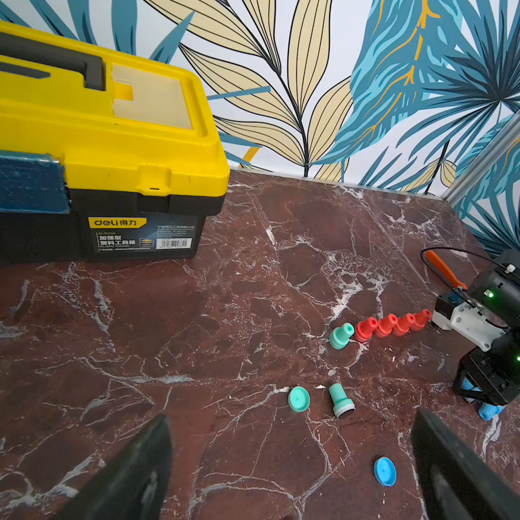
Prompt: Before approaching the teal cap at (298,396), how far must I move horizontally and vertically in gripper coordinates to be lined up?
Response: 0.2 inches right, 8.5 inches down

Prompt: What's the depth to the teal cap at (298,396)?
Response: 14.2 inches

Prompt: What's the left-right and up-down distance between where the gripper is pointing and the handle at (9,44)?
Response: 10.1 inches left, 5.2 inches up

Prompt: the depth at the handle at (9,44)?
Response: 10.3 inches

